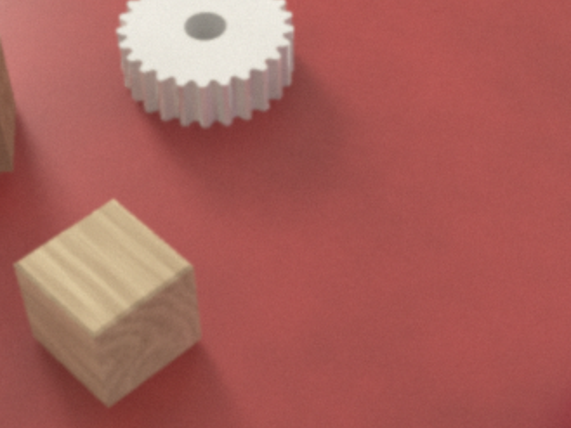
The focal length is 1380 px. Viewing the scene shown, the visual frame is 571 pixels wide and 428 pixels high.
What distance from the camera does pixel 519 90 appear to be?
421mm

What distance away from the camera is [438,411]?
1.131 ft

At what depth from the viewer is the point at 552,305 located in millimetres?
366

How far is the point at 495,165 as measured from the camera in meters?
0.400

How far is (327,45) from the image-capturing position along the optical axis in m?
0.435

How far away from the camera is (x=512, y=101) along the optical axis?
41.8 cm

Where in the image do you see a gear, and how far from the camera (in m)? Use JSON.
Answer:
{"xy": [207, 47], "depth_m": 0.411}

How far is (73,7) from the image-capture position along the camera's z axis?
449 millimetres
